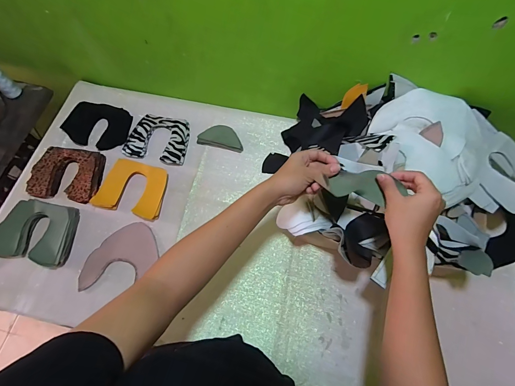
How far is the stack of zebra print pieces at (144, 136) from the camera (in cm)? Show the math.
Edges: (129, 134), (188, 145)
True size ~ 15.3 cm
Size in pixels = sqrt((188 - 129)**2 + (145 - 134)**2) = 60 px
Focal length ~ 280 px
Distance = focal length * true size / size in pixels = 280 * 15.3 / 60 = 71.4 cm
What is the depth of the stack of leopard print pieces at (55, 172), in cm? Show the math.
Edges: (31, 170), (102, 179)
True size ~ 17.2 cm
Size in pixels = sqrt((102 - 31)**2 + (179 - 170)**2) = 72 px
Distance = focal length * true size / size in pixels = 280 * 17.2 / 72 = 66.9 cm
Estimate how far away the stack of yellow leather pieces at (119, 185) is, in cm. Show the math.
Edges: (91, 197), (158, 216)
True size ~ 16.2 cm
Size in pixels = sqrt((158 - 91)**2 + (216 - 197)**2) = 70 px
Distance = focal length * true size / size in pixels = 280 * 16.2 / 70 = 64.8 cm
